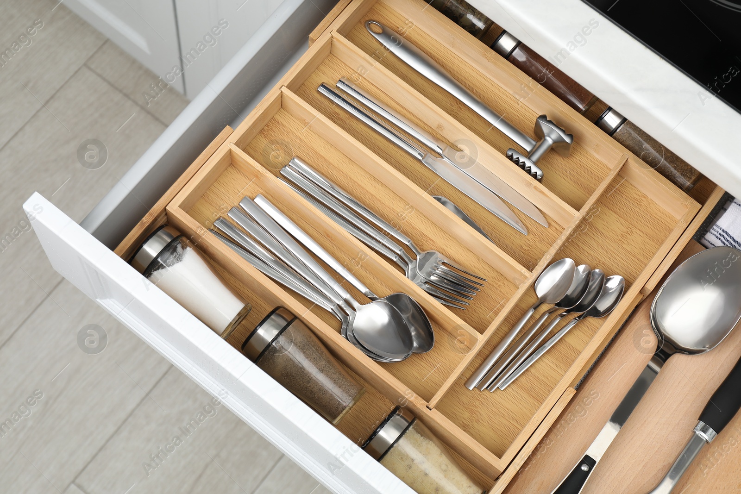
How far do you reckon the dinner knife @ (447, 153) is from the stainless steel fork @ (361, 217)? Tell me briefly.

Around 3.7in, point to point.

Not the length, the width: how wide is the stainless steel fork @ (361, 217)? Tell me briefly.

roughly 0.9in

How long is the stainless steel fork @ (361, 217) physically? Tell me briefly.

Probably 7.7in.

